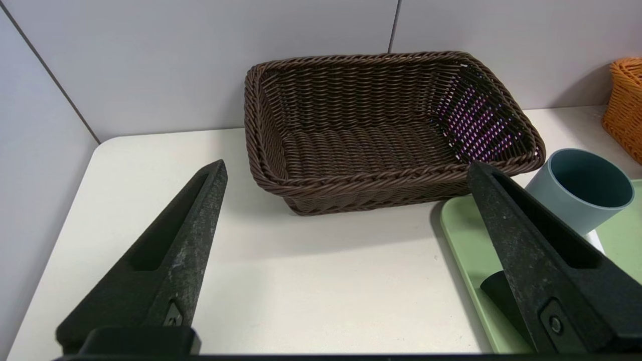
Camera-to-surface at x=353, y=113 range? about 45 cm
Camera-to-dark brown basket at x=385, y=186 range? about 29 cm
Camera-to-surface at x=68, y=212 range? about 39 cm
Camera-to-surface at x=102, y=71 range? about 38 cm
